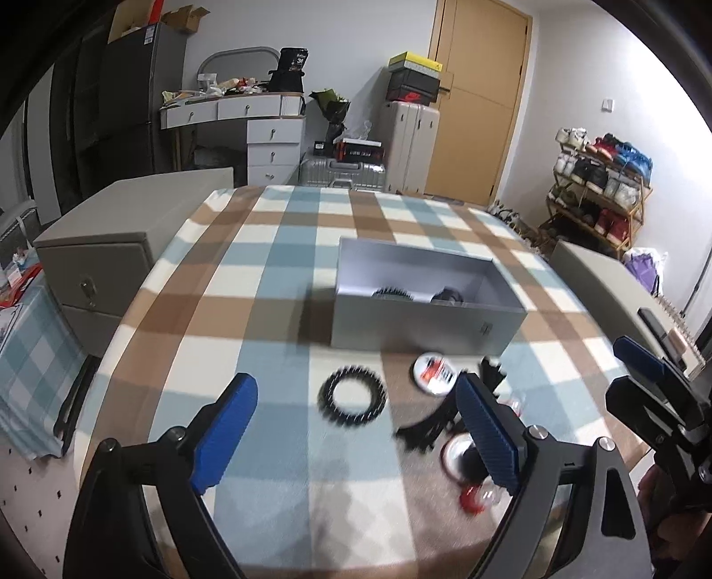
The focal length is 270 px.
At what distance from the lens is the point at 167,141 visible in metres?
1.308

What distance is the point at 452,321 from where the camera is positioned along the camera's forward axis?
225 millimetres

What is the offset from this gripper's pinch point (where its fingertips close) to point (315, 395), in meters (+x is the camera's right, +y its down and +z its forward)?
(-0.032, 0.037, 0.076)

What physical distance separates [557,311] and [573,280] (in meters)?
0.180

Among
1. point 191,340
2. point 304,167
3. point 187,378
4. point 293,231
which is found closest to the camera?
point 187,378

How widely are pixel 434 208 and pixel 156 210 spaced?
580mm

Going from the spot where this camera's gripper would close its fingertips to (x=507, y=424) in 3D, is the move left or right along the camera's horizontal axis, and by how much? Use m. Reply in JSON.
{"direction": "right", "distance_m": 0.049}

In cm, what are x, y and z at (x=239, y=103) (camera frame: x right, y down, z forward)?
(-68.3, -116.8, 116.7)

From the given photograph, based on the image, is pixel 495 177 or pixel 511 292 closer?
pixel 511 292

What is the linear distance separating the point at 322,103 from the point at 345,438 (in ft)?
6.331

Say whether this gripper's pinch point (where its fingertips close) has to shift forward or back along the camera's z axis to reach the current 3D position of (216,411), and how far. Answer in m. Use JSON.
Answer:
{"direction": "back", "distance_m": 0.051}

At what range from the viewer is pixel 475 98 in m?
1.618

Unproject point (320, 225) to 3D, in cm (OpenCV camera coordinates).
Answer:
(-6.0, -13.1, 43.9)

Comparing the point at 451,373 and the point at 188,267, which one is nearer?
the point at 451,373

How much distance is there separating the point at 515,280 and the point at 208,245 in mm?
486

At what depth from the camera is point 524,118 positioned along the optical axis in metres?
1.674

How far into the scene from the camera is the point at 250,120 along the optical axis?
126.5 centimetres

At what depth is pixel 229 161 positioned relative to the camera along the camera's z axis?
157.6 cm

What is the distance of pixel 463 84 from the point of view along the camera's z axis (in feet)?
5.062

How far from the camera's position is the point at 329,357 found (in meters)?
0.238

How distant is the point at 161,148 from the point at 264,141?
2.557 feet

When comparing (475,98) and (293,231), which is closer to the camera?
(293,231)

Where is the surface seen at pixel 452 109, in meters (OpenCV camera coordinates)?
(0.773, -1.570, 1.696)

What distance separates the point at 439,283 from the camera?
0.314 meters

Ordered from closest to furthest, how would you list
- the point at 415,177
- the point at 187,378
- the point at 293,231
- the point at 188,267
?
the point at 187,378, the point at 188,267, the point at 293,231, the point at 415,177

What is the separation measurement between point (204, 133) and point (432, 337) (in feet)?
7.332

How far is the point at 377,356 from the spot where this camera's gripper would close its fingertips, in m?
0.118
